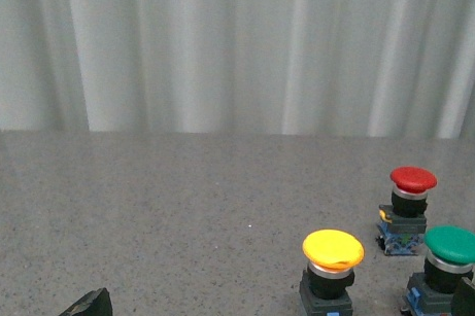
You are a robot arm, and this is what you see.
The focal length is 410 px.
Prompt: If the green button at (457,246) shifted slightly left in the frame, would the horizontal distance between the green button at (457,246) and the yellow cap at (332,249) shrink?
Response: yes

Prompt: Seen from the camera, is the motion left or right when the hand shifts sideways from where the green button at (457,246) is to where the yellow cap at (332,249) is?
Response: left

